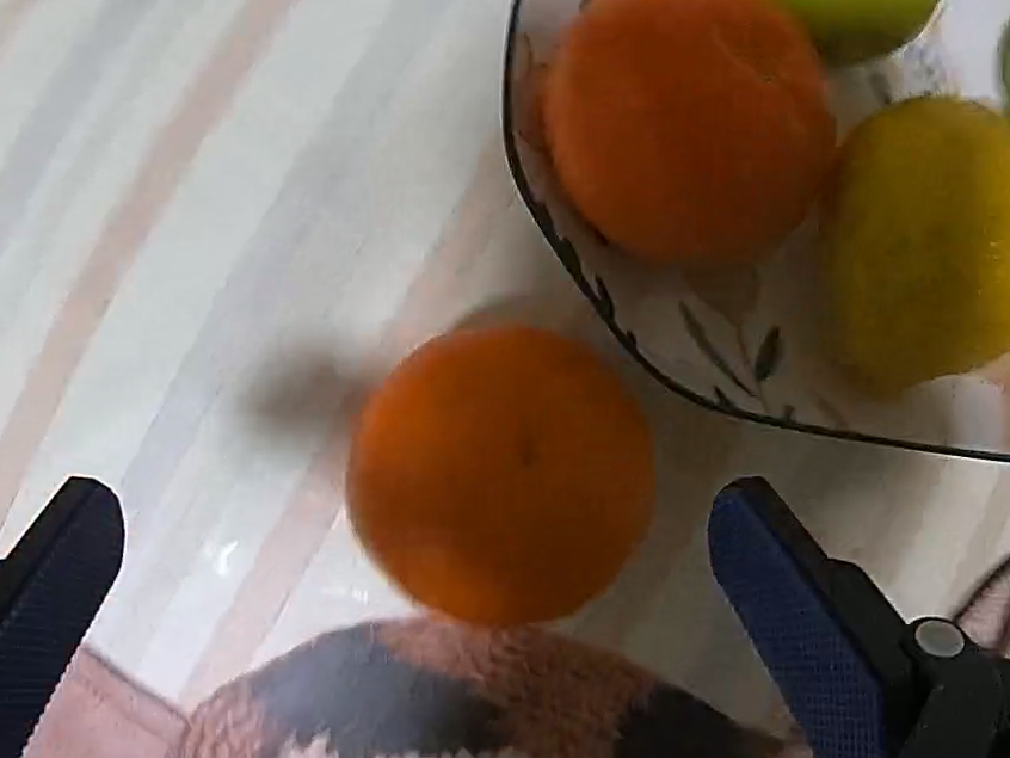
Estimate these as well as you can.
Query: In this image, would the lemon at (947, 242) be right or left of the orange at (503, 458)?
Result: right
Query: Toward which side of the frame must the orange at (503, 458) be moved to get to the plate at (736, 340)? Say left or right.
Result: right
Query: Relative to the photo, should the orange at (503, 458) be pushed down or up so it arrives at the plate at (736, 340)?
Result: up
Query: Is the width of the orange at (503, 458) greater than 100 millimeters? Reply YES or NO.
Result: NO
